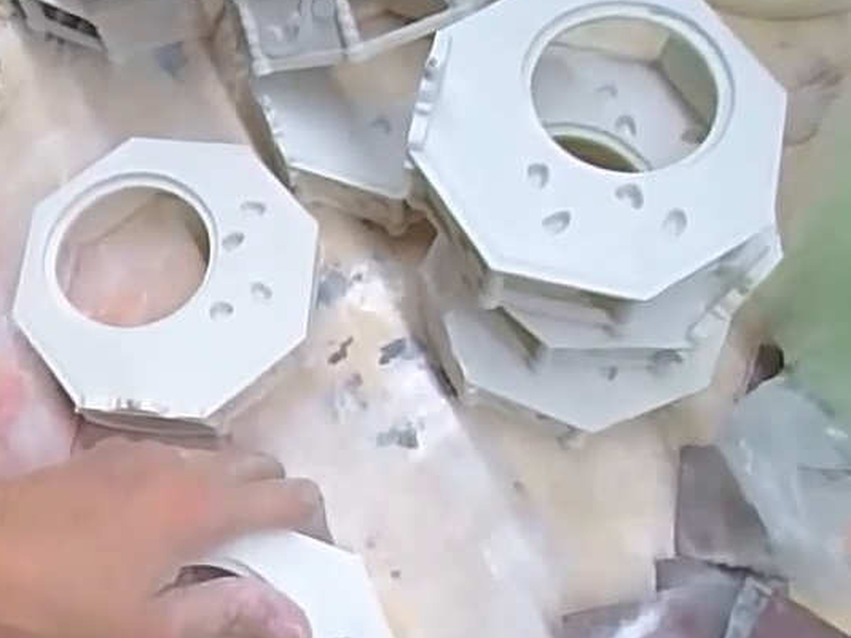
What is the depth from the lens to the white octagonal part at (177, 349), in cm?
38.8
